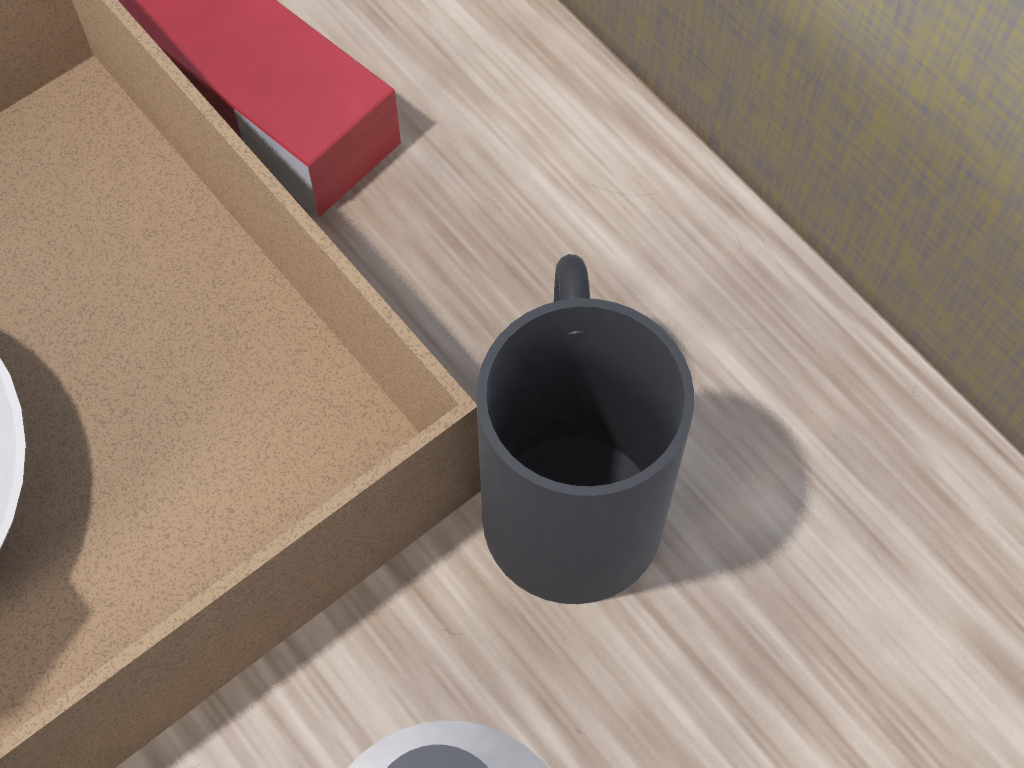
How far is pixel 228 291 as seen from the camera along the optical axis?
60.6 centimetres

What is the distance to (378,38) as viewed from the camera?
662 mm

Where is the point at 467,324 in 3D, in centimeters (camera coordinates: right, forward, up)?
(-1.7, 60.3, 2.3)

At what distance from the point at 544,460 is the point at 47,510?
0.183m

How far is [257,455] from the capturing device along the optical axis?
577mm

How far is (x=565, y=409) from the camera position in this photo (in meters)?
0.556

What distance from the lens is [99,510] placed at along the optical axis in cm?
56.7

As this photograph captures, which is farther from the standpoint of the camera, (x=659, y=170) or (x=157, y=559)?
(x=659, y=170)

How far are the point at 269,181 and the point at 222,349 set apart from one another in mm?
82

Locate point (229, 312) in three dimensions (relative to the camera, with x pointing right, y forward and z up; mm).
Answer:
(-110, 602, 28)

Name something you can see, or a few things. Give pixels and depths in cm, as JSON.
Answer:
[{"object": "mug", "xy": [580, 428], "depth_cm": 57.1}]

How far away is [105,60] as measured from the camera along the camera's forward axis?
64.1 cm

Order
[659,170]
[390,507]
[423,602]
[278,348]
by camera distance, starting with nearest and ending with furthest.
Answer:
[390,507], [423,602], [278,348], [659,170]

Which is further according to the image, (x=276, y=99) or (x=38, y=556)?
(x=276, y=99)

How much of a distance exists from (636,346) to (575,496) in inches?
2.48

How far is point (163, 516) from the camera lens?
56.6cm

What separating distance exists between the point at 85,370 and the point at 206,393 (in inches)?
1.88

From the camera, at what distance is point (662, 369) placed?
49.4 centimetres
